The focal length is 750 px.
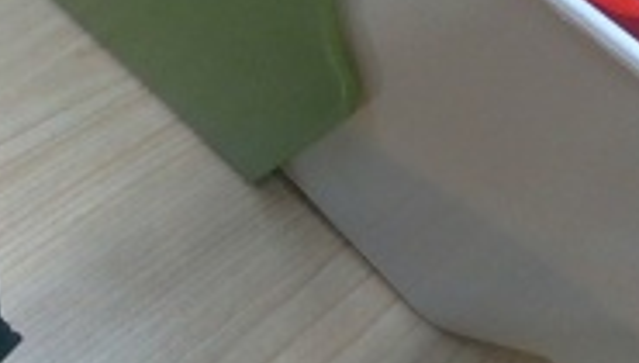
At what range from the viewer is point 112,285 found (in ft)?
0.615

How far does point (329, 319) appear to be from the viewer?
186 millimetres

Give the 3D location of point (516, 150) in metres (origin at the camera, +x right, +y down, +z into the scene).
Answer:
(0.026, -0.004, 0.100)

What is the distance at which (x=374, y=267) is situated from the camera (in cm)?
19.3

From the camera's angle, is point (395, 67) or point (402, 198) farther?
point (402, 198)

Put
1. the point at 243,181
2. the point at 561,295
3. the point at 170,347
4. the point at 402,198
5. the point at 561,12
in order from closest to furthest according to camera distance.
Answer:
1. the point at 561,12
2. the point at 561,295
3. the point at 402,198
4. the point at 170,347
5. the point at 243,181

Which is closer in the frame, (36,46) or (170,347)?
(170,347)

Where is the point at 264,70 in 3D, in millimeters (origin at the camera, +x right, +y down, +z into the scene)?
(-12, -23, 155)

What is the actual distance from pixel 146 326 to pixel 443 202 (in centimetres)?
8.8

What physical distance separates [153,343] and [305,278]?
1.61 inches

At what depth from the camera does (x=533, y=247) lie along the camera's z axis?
110 millimetres

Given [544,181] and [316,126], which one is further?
[316,126]

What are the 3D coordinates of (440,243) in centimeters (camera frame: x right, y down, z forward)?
(2.3, 1.2, 14.7)

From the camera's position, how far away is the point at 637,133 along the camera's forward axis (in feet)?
0.264

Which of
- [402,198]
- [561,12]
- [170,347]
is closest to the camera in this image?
[561,12]

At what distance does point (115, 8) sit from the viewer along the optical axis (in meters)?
0.194

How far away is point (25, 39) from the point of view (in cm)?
22.4

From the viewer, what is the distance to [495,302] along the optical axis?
0.140 m

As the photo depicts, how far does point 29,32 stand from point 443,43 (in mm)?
167

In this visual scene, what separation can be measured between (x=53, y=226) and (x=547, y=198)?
0.138m

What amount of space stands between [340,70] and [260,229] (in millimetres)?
73

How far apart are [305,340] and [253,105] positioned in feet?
0.193

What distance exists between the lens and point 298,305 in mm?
188
